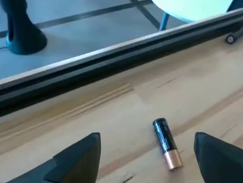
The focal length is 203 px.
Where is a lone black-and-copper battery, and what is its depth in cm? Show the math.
Position in the image: (166, 143)
Endpoints: (158, 118), (176, 168)
Apparent size = sqrt((176 - 158)^2 + (168 - 118)^2) = 53 px
Physical size ≈ 4.8 cm
Depth = focal length * physical size / apparent size = 203 * 4.8 / 53 = 18.4 cm
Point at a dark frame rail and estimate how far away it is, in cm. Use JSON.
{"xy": [87, 55], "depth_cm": 21.8}
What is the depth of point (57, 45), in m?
1.461
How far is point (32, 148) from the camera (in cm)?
17.4
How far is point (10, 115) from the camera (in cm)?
18.7
